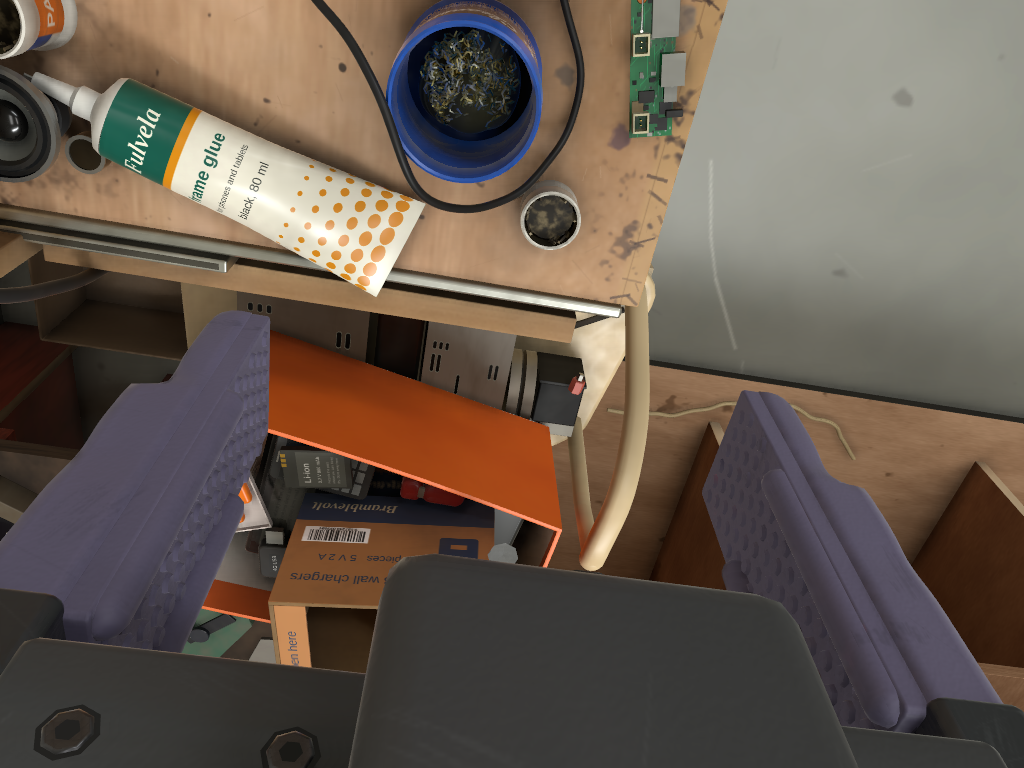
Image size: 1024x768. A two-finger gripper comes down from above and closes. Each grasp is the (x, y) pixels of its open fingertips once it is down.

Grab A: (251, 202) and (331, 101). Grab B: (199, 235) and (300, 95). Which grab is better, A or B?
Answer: B

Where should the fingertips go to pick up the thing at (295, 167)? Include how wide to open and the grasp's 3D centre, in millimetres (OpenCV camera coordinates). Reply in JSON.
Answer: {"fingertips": [[236, 258], [300, 98]], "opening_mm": 84, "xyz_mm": [-112, -92, 346]}

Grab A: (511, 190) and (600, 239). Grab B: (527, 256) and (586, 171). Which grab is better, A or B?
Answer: B

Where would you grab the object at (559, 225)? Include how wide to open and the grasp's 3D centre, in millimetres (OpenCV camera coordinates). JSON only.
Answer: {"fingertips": [[502, 245], [599, 175]], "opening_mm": 56, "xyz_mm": [18, -81, 357]}

